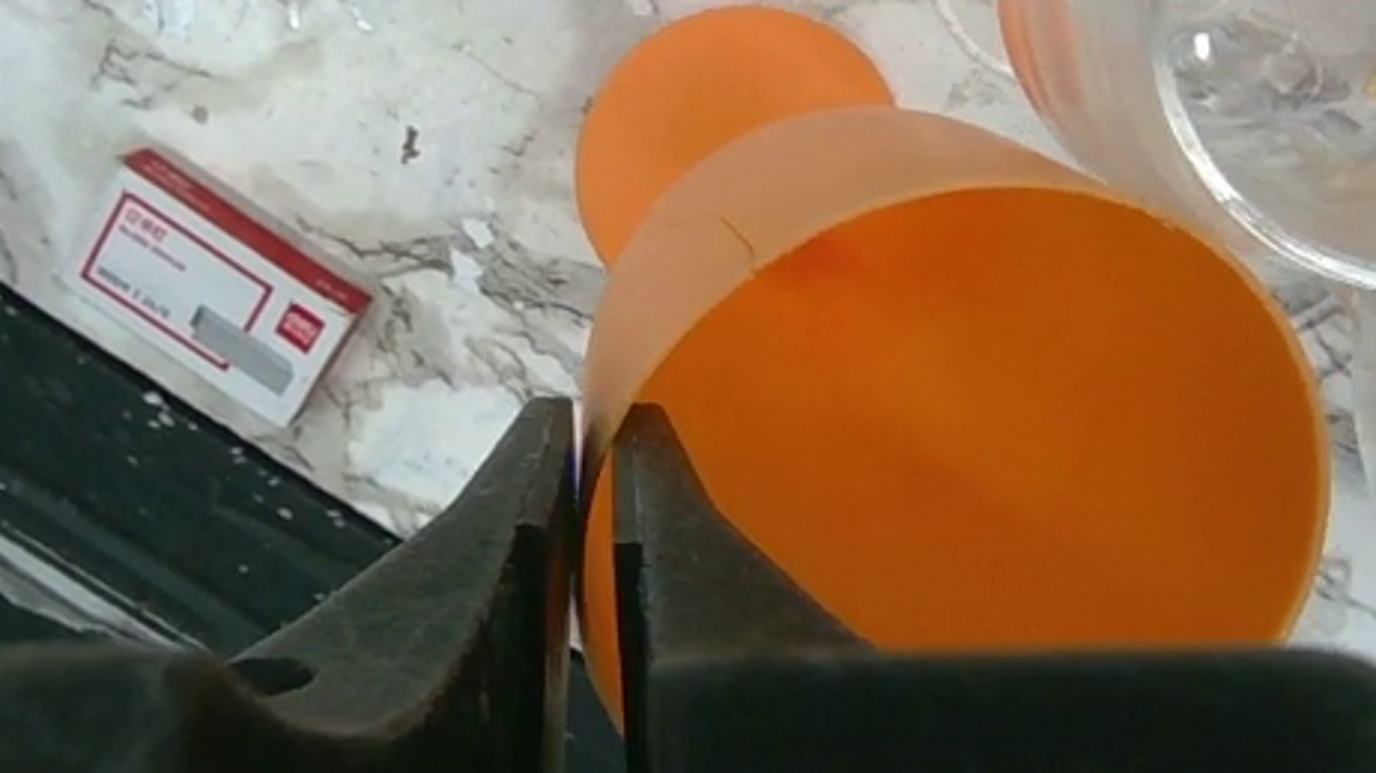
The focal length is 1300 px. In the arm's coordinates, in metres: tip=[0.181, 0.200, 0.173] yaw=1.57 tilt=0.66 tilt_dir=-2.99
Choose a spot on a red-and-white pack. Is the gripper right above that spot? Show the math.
Red-and-white pack: pixel (198, 273)
Spot straight below the gripper: (712, 191)
Gap right in the picture ≈ -0.123 m
Gap up in the picture ≈ -0.019 m
Picture right, in the arm's axes = (cos(yaw), sin(yaw)) = (cos(1.57), sin(1.57)) = (0.001, 1.000)
Picture up, in the arm's axes = (-sin(yaw), cos(yaw)) = (-1.000, 0.001)
Move = gap right × picture right + gap up × picture up = -0.123 × (0.001, 1.000) + (-0.019) × (-1.000, 0.001) = (0.019, -0.123) m
Goal = tip + move = (0.181, 0.200) + (0.019, -0.123) = (0.200, 0.077) m
Length of the move = √(0.019² + (-0.123)²) = 0.124 m
Lined up (within 0.02 m)? 0.124 ≥ 0.02, so no
